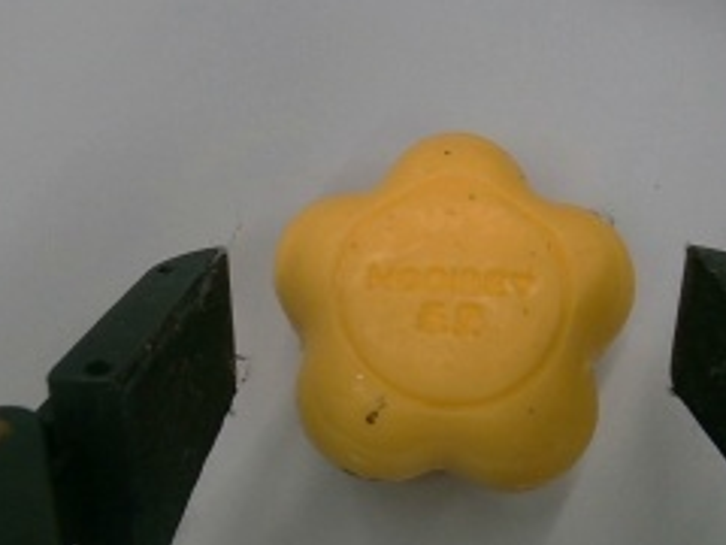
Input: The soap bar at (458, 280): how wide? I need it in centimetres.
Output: 5.8
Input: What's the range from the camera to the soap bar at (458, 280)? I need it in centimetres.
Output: 10.9
